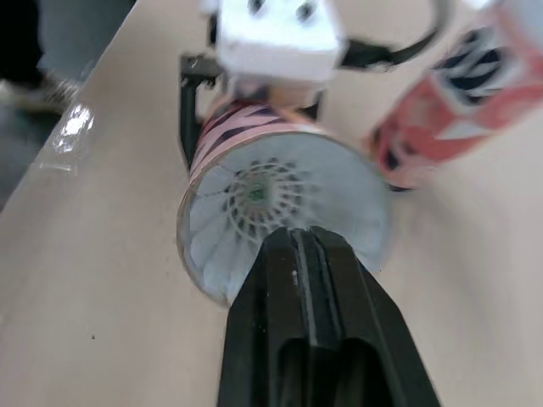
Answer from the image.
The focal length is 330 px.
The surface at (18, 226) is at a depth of 18 cm.
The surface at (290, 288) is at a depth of 6 cm.
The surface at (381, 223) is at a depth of 12 cm.
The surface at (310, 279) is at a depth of 7 cm.
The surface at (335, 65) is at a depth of 12 cm.
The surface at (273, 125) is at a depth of 11 cm.
